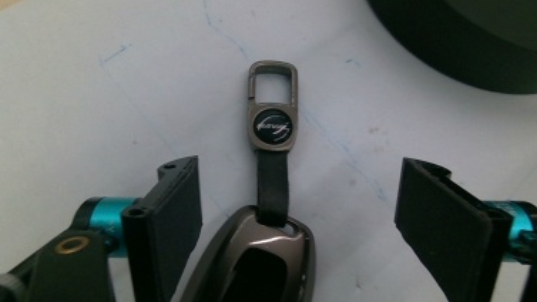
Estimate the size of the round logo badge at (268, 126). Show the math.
Physical size ~ 1.6 cm
Endpoints: (254, 126), (292, 126)
Size in the image = 292 - 254 = 38 px
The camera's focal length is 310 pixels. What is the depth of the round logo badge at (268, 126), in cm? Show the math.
Depth = focal length * physical size / size in the image = 310 * 1.6 / 38 = 13.1 cm
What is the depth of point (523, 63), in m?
0.130
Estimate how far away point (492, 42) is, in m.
0.125
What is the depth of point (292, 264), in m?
0.103
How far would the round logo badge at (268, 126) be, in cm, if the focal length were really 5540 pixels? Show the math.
Depth = focal length * physical size / size in the image = 5540 * 1.6 / 38 = 233.3 cm
